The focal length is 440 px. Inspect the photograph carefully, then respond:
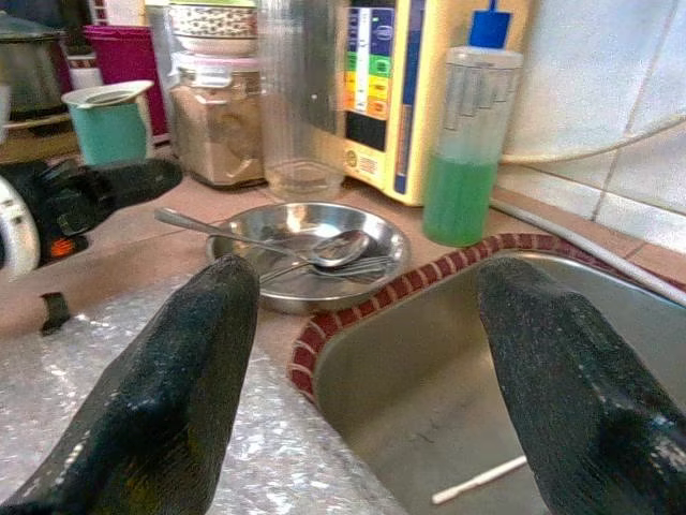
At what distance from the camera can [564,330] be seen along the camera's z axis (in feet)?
0.22

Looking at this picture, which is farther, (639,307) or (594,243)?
(594,243)

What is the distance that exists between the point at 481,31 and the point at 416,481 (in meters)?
0.38

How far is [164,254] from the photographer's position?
38.6cm

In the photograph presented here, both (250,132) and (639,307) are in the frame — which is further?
(250,132)

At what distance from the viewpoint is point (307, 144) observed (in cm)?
46.4

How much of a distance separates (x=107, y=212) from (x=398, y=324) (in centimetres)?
23.4

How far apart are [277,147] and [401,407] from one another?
30.2 cm

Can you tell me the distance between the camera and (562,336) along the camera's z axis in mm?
68

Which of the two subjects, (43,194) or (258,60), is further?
(258,60)

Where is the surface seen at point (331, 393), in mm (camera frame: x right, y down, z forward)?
(-8, 105, 320)

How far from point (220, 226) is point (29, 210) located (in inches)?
5.81

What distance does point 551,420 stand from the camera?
0.07 meters

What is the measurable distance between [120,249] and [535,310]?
1.295ft

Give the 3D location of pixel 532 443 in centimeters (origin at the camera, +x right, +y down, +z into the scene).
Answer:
(3.4, 3.5, 7.7)

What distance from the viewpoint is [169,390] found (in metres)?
0.06

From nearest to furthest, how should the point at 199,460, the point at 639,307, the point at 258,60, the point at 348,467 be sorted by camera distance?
1. the point at 199,460
2. the point at 348,467
3. the point at 639,307
4. the point at 258,60

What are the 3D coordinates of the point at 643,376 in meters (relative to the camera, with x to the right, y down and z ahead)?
(0.043, 0.018, 0.060)

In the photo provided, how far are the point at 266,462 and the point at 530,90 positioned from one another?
0.48 metres

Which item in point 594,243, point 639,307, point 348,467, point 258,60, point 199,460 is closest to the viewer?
point 199,460

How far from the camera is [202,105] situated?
463 mm

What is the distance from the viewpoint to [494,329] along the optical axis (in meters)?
0.09

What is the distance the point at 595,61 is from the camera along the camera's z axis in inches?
17.07
